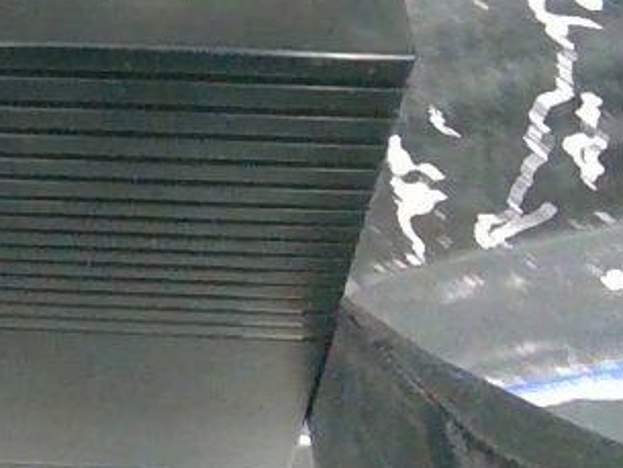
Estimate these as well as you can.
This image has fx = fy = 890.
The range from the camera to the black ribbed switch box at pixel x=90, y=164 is 96 mm.
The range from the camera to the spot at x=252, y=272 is 113 mm.
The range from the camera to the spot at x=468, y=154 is 223 mm.
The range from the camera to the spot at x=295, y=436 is 144 mm.
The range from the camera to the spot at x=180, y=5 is 90 mm.
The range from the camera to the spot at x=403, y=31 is 93 mm.
